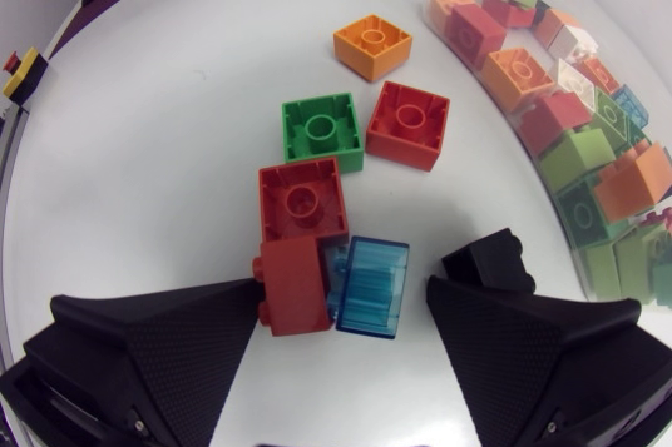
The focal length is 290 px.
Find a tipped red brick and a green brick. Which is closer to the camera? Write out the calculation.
Tipped red brick: pixel (294, 291), depth ≈ 8.7 cm
Green brick: pixel (324, 132), depth ≈ 12.6 cm
Comparison: 8.7 < 12.6
Closer: tipped red brick
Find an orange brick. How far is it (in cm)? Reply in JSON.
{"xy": [374, 45], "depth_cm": 13.5}
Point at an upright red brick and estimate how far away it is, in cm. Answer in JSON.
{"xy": [301, 199], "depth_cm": 11.2}
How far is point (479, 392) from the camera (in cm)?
6.2
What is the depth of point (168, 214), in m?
0.128
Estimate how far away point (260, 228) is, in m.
0.125
